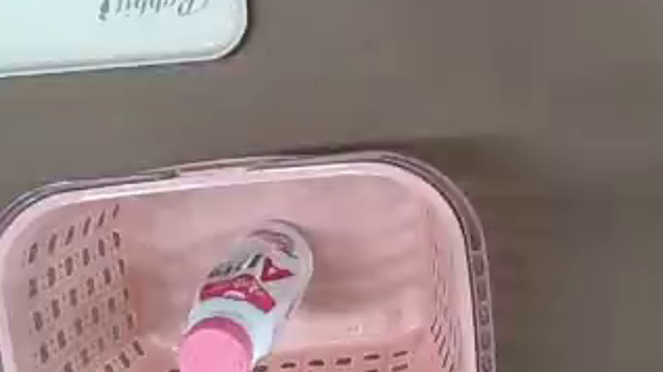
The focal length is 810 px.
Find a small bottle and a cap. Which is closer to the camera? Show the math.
Small bottle: at (252, 289), depth ~ 49.1 cm
Cap: at (216, 356), depth ~ 44.2 cm
Depths: 44.2 < 49.1
Answer: cap
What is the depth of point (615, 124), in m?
0.621
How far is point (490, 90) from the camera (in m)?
0.621
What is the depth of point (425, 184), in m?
0.454
